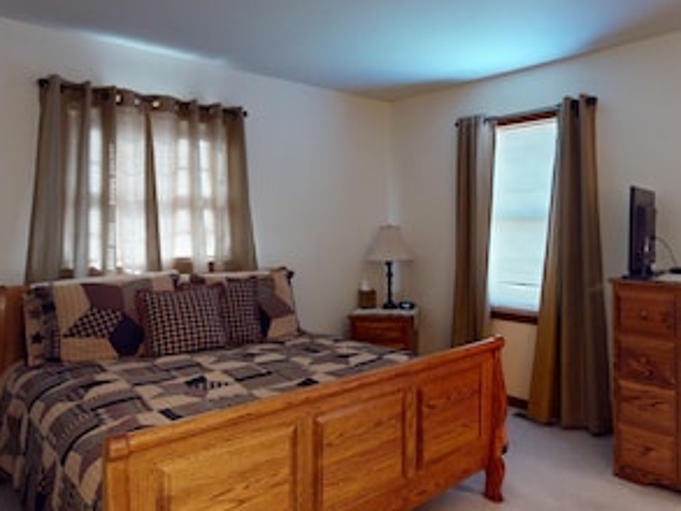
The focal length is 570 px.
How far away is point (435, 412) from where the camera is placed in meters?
2.47

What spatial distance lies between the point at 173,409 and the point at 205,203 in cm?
212

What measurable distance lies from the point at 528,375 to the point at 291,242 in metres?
2.07

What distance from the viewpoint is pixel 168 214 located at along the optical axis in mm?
4061

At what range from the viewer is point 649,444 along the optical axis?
8.44 ft

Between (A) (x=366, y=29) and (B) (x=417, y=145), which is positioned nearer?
(A) (x=366, y=29)

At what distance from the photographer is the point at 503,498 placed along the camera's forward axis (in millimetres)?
2660

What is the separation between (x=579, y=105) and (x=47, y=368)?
330cm

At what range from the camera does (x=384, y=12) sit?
3.08 meters

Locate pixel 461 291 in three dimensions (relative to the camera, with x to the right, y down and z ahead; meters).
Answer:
(0.96, 0.28, 4.34)

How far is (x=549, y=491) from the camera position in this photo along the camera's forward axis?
8.81ft

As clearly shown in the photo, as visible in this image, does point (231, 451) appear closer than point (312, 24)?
Yes

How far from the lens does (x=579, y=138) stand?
11.3 feet

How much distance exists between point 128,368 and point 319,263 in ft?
6.52

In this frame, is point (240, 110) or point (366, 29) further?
point (240, 110)

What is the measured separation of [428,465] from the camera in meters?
2.45

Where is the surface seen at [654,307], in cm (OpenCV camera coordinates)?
(156, 26, 257)

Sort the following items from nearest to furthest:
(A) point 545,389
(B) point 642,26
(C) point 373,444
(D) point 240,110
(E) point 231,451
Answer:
(E) point 231,451, (C) point 373,444, (B) point 642,26, (A) point 545,389, (D) point 240,110

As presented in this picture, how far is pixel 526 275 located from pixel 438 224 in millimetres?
964

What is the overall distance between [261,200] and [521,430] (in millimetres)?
2506

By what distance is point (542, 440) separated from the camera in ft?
11.1

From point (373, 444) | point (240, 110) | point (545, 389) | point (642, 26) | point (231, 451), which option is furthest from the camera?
point (240, 110)

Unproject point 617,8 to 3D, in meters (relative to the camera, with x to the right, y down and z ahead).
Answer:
(1.43, -1.28, 2.76)
